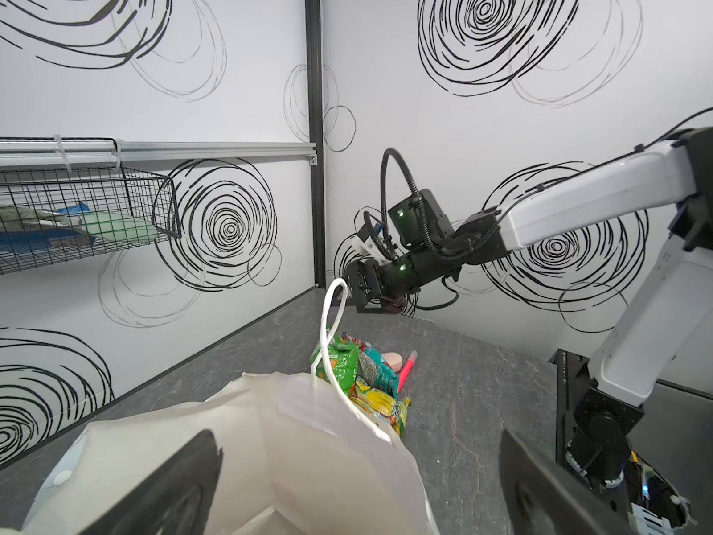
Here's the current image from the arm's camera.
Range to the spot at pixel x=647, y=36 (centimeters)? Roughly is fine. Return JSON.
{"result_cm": 50}
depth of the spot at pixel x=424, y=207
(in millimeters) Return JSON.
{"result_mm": 435}
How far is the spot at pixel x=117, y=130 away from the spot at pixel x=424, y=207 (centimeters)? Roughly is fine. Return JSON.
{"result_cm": 54}
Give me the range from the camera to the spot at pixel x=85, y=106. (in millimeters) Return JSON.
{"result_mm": 483}
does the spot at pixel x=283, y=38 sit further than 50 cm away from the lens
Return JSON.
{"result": true}
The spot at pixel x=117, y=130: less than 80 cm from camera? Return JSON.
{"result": true}
